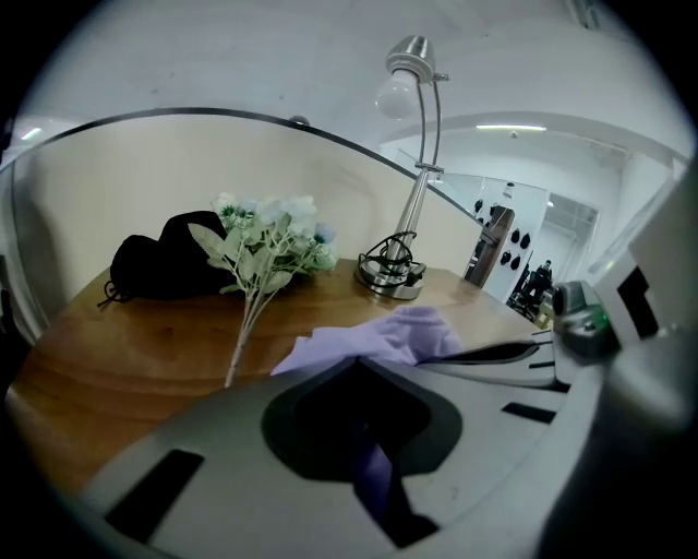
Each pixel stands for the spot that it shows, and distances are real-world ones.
As the crow flies, the spot at <460, 325> to the spot at <259, 246> is 34.3 centimetres.
The camera is separated from the spot at <259, 246> by 18.5 centimetres.
The z-distance from the camera to the spot at <326, 145> is 27.7 centimetres.
